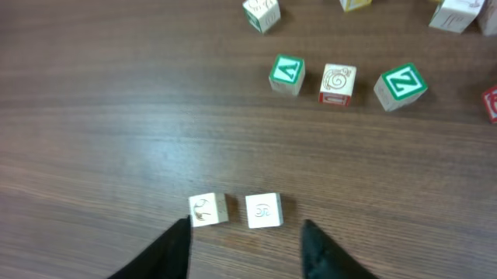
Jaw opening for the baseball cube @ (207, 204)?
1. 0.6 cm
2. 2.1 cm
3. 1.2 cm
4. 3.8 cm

4

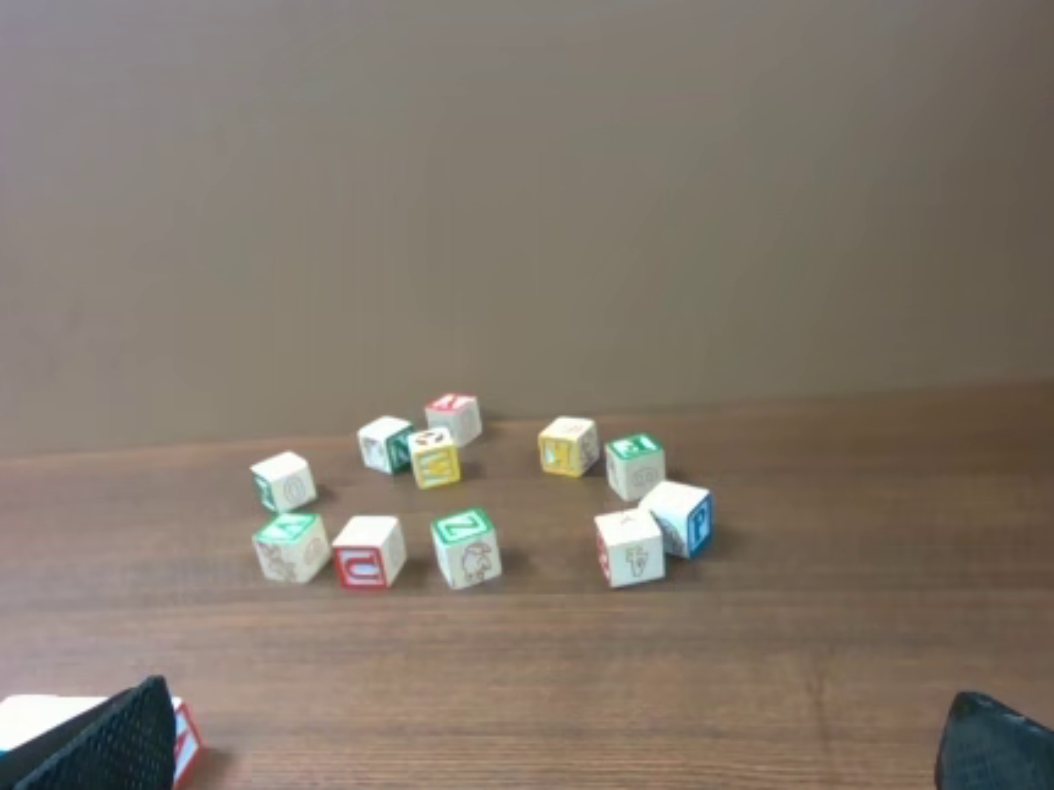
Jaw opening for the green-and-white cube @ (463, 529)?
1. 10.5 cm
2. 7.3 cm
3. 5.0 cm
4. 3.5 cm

4

